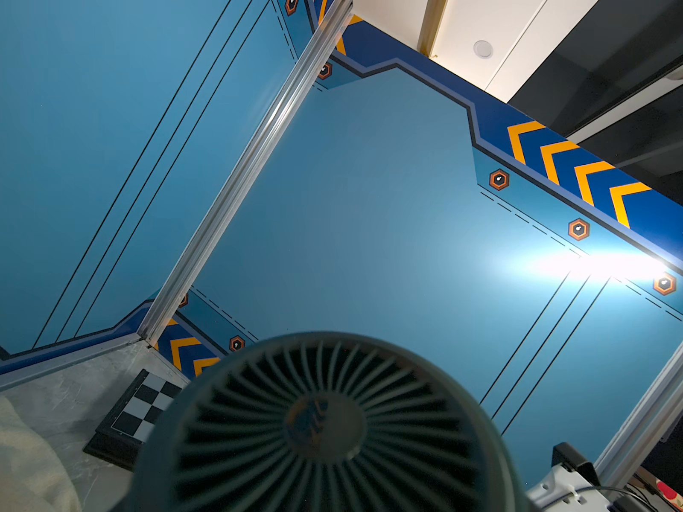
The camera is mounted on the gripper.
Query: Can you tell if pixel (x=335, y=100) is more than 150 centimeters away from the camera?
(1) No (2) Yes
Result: (1)
